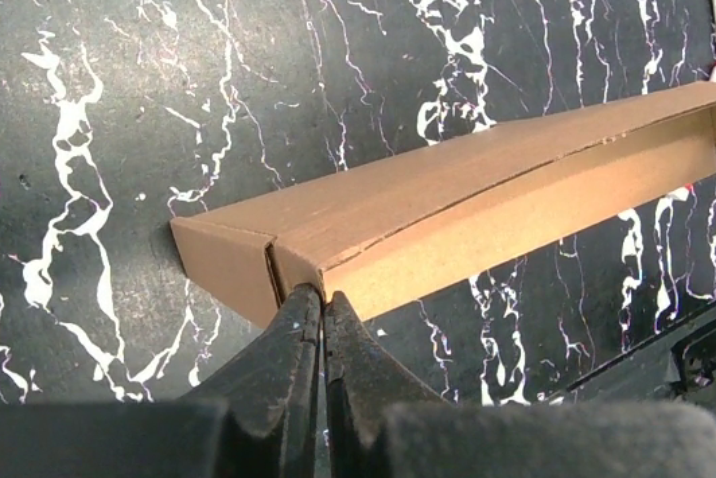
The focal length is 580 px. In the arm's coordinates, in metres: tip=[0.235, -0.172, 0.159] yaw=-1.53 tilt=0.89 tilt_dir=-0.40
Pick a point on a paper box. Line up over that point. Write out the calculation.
Paper box: pixel (470, 209)
Going straight down, the gripper lands at: (249, 266)
Error right in the picture ~ 0.055 m
Error up in the picture ~ 0.020 m
Picture right, in the arm's axes = (cos(yaw), sin(yaw)) = (cos(-1.53), sin(-1.53)) = (0.041, -0.999)
Picture up, in the arm's axes = (-sin(yaw), cos(yaw)) = (0.999, 0.041)
Move = error right * picture right + error up * picture up = 0.055 * (0.041, -0.999) + 0.020 * (0.999, 0.041) = (0.022, -0.054) m
Target = tip + move = (0.235, -0.172) + (0.022, -0.054) = (0.257, -0.226) m
Length of the move = sqrt(0.022**2 + (-0.054)**2) = 0.058 m
Already lined up (within 0.02 m)? 0.058 >= 0.02, so no
